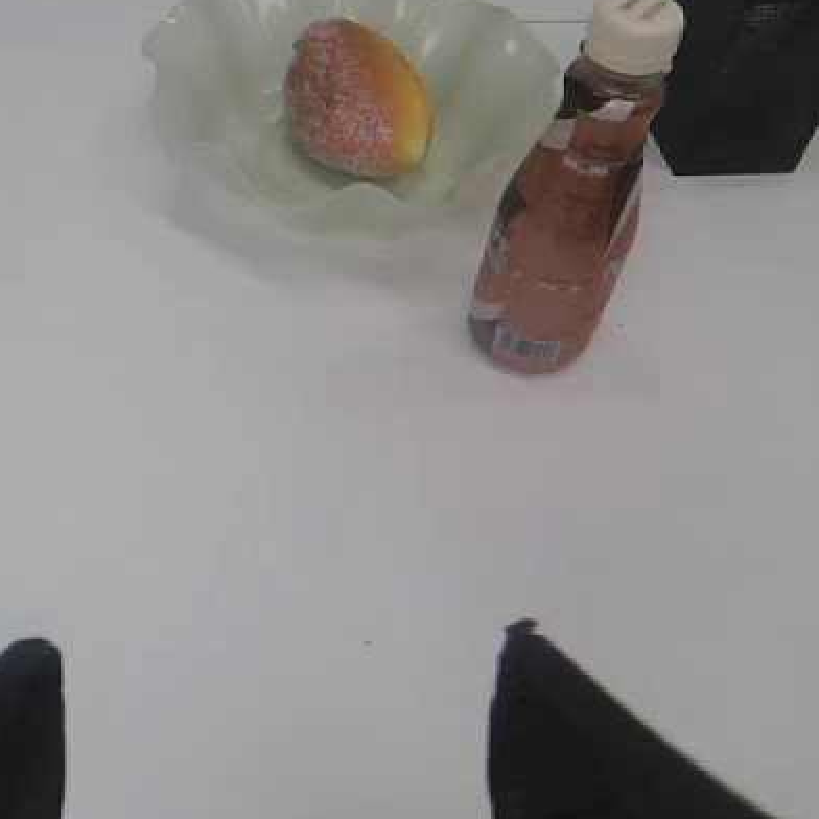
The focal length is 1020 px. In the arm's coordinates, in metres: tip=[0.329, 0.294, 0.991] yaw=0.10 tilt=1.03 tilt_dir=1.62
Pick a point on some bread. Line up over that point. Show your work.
Bread: at (358, 97)
Going straight down, the gripper lands: below the picture
Error right in the picture ≈ 0.058 m
Error up in the picture ≈ 0.393 m
Picture right, in the arm's axes = (cos(yaw), sin(yaw)) = (cos(0.10), sin(0.10)) = (0.995, 0.100)
Picture up, in the arm's axes = (-sin(yaw), cos(yaw)) = (-0.100, 0.995)
Move = error right × picture right + error up × picture up = 0.058 × (0.995, 0.100) + 0.393 × (-0.100, 0.995) = (0.018, 0.397) m
Goal = tip + move = (0.329, 0.294) + (0.018, 0.397) = (0.347, 0.691) m
Length of the move = √(0.018² + 0.397²) = 0.397 m
Lined up already (within 0.02 m)? 0.397 ≥ 0.02, so no
